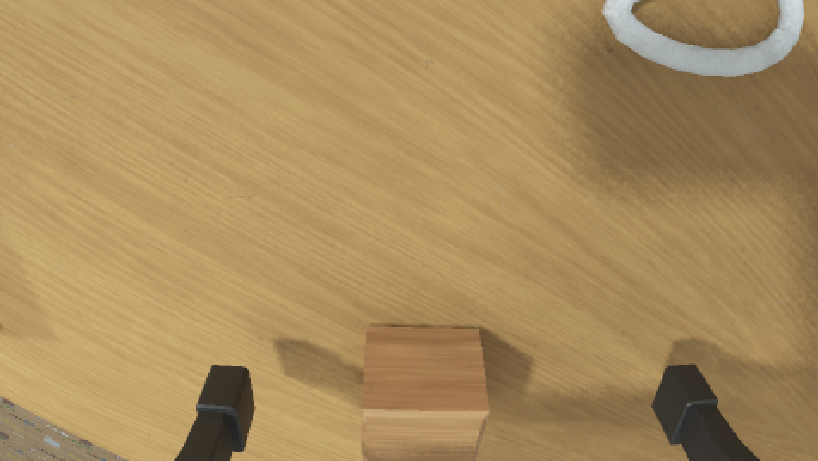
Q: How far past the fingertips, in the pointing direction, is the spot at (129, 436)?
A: 3.2cm
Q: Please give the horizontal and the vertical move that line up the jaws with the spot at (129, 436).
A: Left by 11.2cm; down by 5.6cm
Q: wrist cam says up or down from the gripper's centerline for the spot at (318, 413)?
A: Down
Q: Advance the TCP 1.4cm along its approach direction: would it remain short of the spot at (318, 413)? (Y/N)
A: Y
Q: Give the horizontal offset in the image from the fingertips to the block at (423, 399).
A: Left by 1.0cm
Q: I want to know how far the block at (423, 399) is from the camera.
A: 12.3cm
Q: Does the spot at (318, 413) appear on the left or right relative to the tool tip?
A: Left
